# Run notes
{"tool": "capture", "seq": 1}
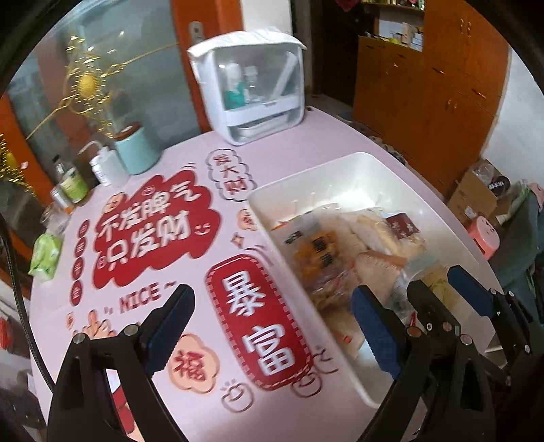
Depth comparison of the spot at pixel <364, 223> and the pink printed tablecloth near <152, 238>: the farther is the pink printed tablecloth near <152, 238>.
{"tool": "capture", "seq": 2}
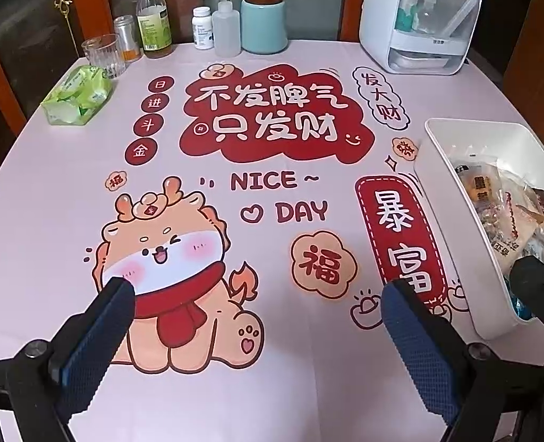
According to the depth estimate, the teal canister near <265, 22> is 62.5 cm from the camera.
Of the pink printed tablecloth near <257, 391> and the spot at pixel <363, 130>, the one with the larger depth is the spot at pixel <363, 130>.
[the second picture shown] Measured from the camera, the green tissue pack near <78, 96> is 52.9 cm away.
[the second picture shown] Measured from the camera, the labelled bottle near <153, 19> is 59.7 cm away.
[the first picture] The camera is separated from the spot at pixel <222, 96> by 41.0 cm.
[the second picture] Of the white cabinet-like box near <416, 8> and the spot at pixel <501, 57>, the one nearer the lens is the white cabinet-like box near <416, 8>.
